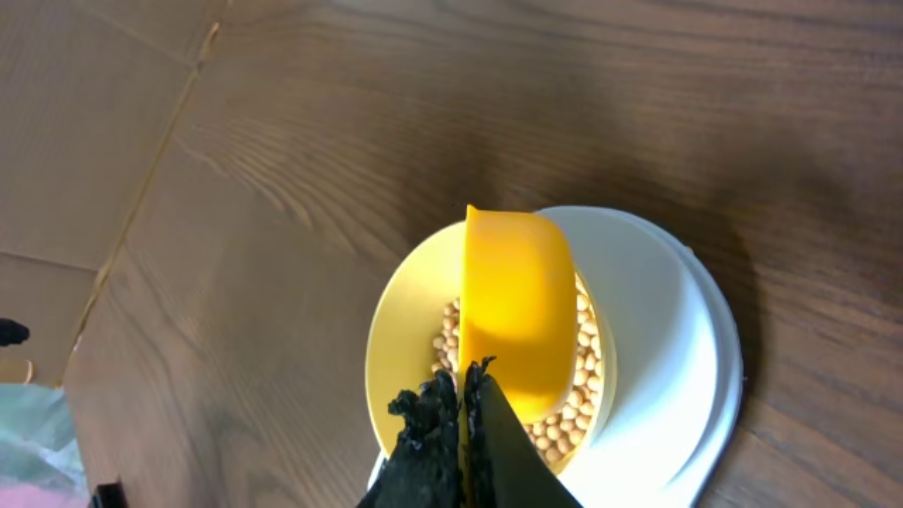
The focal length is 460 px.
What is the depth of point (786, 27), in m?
0.225
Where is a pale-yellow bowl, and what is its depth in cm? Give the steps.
Position in the image: (425, 282)
Edge pixels: (374, 431), (442, 231)
Span in the image = sqrt((442 - 374)^2 + (431 - 231)^2) = 211 px
Actual span ≈ 9.9 cm
Distance from the camera = focal length * actual span / span in the image = 460 * 9.9 / 211 = 21.6 cm
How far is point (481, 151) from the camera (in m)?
0.326
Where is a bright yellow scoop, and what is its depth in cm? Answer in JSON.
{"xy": [518, 311], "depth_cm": 11.7}
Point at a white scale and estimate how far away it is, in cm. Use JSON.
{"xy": [644, 466], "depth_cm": 18.0}
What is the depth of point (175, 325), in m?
0.559
